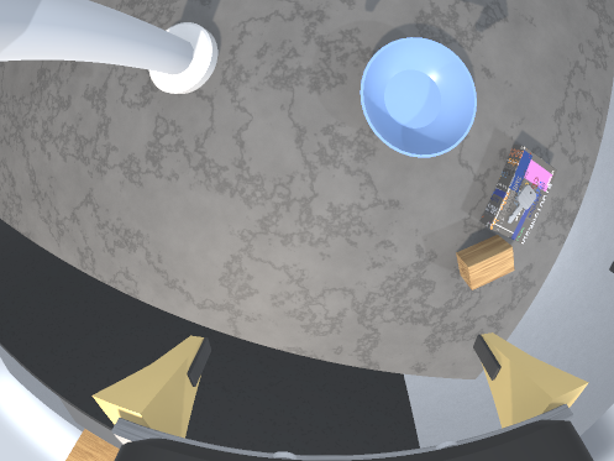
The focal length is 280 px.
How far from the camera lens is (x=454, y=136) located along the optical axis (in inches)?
10.41

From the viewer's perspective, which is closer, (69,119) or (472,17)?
(472,17)

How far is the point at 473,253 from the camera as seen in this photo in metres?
0.32

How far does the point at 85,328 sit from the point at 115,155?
0.54m

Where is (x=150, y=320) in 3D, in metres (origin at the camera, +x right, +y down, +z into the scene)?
(-0.445, 0.257, 0.688)

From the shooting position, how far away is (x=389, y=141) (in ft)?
0.89

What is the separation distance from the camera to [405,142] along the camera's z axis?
0.28m

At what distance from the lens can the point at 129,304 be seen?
2.318 feet

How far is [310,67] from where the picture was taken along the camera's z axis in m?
0.28

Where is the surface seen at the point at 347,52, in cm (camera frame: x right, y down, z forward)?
(4.3, -19.7, 26.6)

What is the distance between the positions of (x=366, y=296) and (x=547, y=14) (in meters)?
0.49

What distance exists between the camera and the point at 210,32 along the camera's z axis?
0.27 metres

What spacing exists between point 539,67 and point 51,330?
112.5 cm

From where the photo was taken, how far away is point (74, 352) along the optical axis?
48.4 cm

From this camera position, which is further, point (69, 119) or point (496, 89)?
point (69, 119)

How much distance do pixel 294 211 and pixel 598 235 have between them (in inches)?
63.31

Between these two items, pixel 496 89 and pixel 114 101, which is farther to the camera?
pixel 114 101
